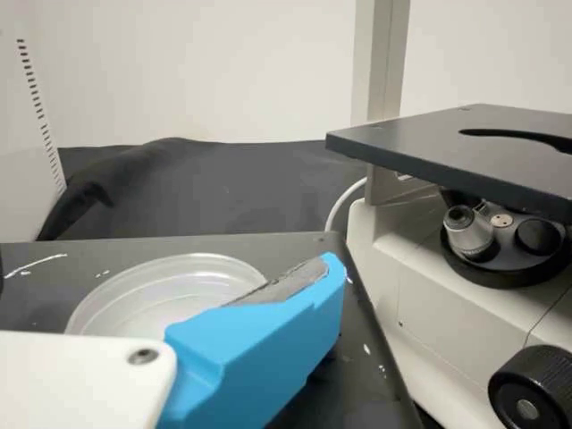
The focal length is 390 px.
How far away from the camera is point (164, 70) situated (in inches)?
37.88

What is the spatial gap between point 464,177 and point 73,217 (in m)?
0.526

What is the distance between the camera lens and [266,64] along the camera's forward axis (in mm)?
944

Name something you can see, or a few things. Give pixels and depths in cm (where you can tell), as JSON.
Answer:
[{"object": "black box", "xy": [296, 246], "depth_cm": 24.2}, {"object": "objectives", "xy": [468, 227], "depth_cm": 22.0}, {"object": "microscope", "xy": [420, 296], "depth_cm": 27.1}, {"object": "clear petri dish", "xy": [153, 296]}]

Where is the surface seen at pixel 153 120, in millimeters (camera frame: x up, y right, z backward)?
(242, -345, -1011)

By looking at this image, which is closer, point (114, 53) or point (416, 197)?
point (416, 197)

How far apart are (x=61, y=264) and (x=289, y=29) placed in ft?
2.740

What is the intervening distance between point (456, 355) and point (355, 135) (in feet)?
0.517

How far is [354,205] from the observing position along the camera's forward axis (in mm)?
312

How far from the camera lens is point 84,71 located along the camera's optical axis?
970mm

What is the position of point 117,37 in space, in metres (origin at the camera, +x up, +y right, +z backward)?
(0.422, -0.403, -0.939)

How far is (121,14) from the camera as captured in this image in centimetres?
92.1

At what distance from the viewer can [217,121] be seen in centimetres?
100.5

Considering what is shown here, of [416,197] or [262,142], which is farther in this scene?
[262,142]

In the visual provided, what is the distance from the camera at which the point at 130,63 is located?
37.82 inches

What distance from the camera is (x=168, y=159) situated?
0.840 meters

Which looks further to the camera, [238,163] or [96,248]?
[238,163]

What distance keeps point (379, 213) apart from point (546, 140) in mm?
115
